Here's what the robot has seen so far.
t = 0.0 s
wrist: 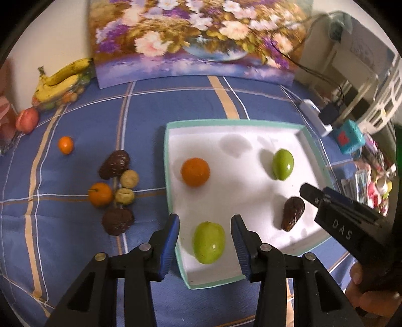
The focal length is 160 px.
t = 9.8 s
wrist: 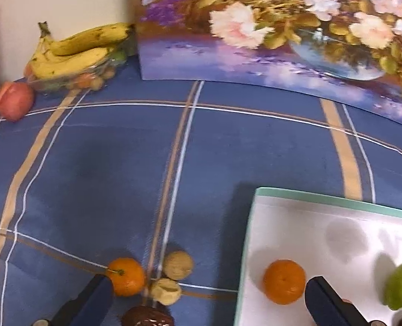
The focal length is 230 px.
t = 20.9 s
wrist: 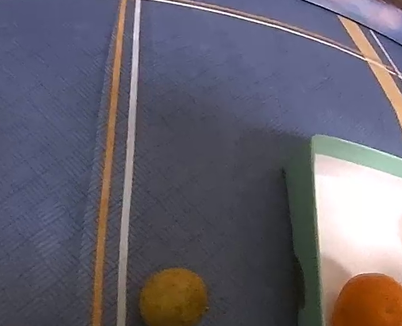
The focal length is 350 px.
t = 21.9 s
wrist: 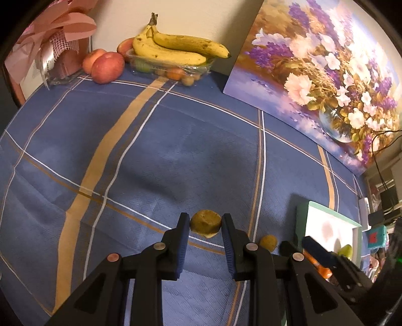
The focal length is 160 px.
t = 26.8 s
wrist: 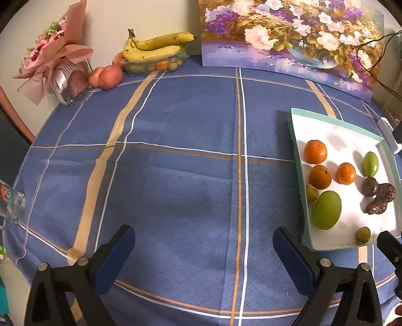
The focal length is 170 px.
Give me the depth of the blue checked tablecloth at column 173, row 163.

23.5 cm

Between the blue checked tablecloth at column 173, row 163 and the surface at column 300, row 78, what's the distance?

41.6 cm

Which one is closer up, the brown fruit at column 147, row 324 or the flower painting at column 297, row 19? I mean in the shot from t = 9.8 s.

the brown fruit

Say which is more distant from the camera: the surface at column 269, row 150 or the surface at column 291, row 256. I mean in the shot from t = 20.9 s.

the surface at column 269, row 150

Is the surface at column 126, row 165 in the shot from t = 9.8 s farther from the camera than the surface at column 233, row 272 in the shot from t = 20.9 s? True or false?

true

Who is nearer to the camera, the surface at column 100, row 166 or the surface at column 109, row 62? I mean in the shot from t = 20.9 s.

the surface at column 100, row 166

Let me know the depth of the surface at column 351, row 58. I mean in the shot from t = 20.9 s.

27.0 cm

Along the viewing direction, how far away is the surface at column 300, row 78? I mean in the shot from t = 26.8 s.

36.0 cm

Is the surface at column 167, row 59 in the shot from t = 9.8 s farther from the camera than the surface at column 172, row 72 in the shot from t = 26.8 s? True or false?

false

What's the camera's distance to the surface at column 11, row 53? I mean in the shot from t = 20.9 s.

17.7 cm

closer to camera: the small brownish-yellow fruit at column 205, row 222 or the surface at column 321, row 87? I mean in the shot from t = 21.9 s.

the small brownish-yellow fruit at column 205, row 222

